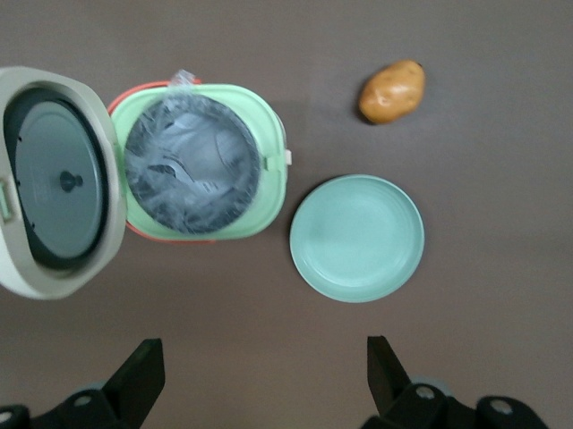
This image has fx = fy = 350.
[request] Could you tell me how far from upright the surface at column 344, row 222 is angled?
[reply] Approximately 87 degrees
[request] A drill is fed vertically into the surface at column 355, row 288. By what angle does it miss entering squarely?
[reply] Approximately 24 degrees
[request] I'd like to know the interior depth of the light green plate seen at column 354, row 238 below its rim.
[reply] Approximately 1.9 cm
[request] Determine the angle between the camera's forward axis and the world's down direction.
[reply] Approximately 13 degrees
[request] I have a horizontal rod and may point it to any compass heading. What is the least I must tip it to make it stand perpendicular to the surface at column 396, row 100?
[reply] Approximately 77 degrees
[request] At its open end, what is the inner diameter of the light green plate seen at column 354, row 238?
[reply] Approximately 18.8 cm
